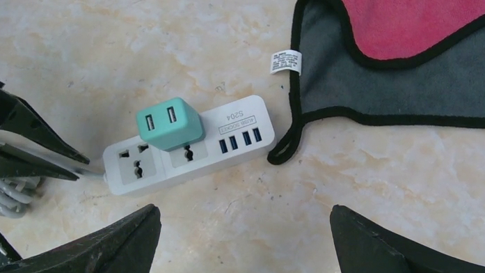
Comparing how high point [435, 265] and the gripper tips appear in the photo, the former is lower.
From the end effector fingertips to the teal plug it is 11 centimetres.
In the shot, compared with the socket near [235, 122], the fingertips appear lower.
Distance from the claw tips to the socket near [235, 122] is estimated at 13 centimetres.
